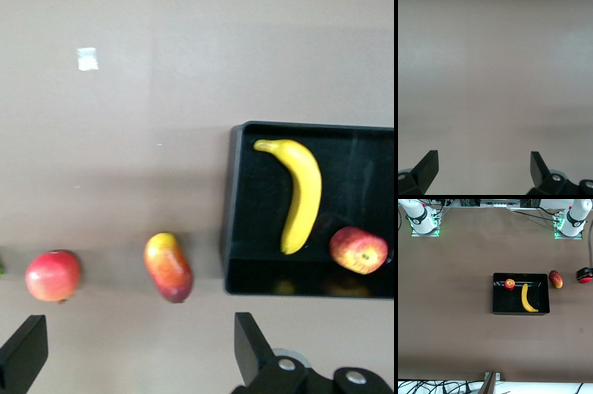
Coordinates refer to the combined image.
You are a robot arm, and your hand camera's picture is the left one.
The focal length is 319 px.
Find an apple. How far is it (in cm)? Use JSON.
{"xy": [359, 250], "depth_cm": 47.4}
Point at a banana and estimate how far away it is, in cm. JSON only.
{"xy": [301, 196], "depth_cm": 48.6}
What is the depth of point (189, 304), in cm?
56.9
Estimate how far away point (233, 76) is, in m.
0.465
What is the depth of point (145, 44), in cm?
45.2
